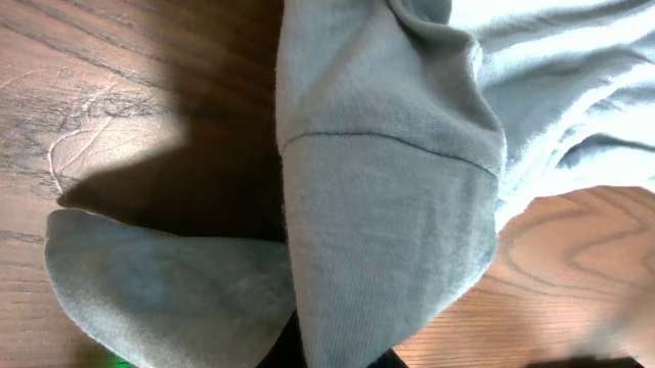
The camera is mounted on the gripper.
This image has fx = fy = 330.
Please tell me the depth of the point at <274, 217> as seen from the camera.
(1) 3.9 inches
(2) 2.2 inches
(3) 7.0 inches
3
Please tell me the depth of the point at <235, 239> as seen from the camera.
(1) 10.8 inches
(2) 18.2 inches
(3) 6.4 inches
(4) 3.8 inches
3
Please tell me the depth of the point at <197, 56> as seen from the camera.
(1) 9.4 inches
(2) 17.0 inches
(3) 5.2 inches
3
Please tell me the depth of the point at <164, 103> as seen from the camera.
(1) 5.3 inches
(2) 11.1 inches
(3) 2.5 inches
1
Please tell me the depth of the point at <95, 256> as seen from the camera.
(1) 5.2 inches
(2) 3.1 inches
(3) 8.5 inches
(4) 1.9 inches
1
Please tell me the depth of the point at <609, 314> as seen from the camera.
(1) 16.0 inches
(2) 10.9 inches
1
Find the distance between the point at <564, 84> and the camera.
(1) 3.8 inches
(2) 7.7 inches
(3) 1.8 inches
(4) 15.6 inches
2
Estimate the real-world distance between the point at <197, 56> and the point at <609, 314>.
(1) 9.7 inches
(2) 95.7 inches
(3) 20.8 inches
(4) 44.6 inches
3
